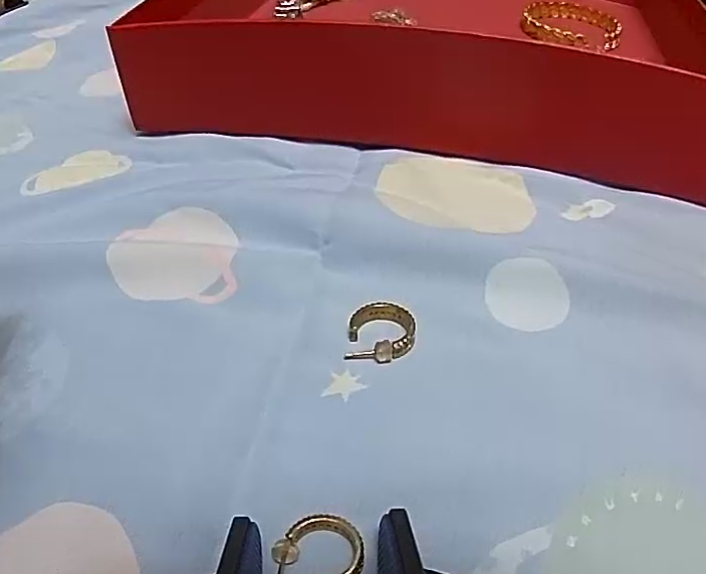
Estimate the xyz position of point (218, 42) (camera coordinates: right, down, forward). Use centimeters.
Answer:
(-4.7, -8.9, 20.7)

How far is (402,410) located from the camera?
0.145 meters

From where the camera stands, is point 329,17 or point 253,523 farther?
point 329,17

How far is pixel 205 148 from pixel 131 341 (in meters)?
0.097

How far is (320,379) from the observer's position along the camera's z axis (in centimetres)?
15.2

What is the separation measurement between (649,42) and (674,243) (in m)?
0.192

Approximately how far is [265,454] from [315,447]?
0.012m

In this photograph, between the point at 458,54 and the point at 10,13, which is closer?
the point at 458,54

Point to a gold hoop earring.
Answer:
(328, 555)

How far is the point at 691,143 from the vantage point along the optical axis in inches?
7.38

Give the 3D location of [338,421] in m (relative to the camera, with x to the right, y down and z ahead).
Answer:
(-0.003, 0.032, 0.143)

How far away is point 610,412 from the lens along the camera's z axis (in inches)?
5.59

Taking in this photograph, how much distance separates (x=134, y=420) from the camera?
0.472ft

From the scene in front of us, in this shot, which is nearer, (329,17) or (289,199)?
(289,199)

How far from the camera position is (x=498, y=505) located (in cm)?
12.6

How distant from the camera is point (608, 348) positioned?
0.513ft

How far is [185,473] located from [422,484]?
54mm

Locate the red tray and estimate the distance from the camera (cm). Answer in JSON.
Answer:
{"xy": [437, 113], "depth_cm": 21.0}

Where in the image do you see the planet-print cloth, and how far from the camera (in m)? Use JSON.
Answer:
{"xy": [216, 424], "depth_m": 0.143}

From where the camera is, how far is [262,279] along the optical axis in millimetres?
178
